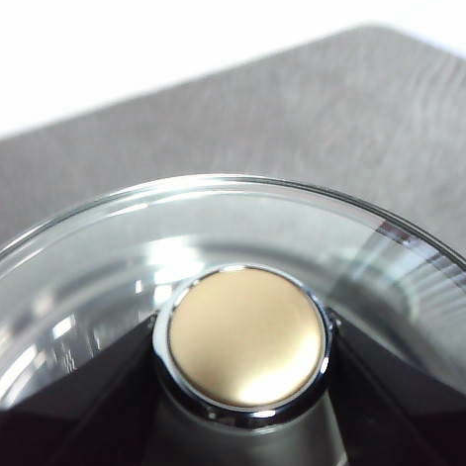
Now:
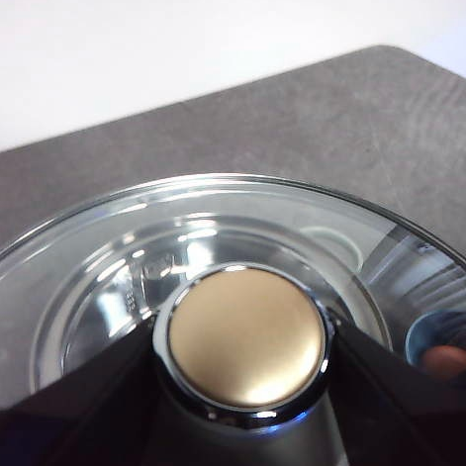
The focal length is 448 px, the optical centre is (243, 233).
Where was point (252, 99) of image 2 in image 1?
[229, 88]
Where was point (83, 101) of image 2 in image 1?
[21, 95]
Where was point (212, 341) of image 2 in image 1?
moved
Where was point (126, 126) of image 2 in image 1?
[77, 124]
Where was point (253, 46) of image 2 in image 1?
[227, 25]
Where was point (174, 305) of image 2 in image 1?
moved
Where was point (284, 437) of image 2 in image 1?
moved
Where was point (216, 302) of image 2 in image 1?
moved
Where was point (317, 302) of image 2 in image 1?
moved
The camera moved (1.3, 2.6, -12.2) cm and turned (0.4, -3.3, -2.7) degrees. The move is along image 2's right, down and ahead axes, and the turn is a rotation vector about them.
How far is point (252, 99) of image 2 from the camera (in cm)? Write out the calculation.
In image 1: (229, 88)
Lens distortion: small
With the camera's turn undone = (229, 88) rotated by (-0.4, 3.3, 2.7) degrees = (262, 92)
Shift in x = 262 − 252 = 10 px
Pixels from centre = 262 − 243 = 19 px
Depth = (focal length × move right − pixels from centre × move ahead) ÷ shift = (448 × 1.3 − 19 × (-12.2)) ÷ 10 = (582.4 − (-231.8)) ÷ 10 = 814.2 ÷ 10 = 81.4 cm
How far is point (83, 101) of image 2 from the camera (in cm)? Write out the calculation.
In image 1: (21, 95)
Lens distortion: small
With the camera's turn undone = (21, 95) rotated by (-0.4, 3.3, 2.7) degrees = (59, 93)
Shift in x = 59 − 83 = -24 px
Pixels from centre = 59 − 243 = -184 px
Depth = (focal length × move right − pixels from centre × move ahead) ÷ shift = (448 × 1.3 − (-184) × (-12.2)) ÷ (-24) = (582.4 − 2244.8) ÷ (-24) = -1662.4 ÷ (-24) = 69.3 cm
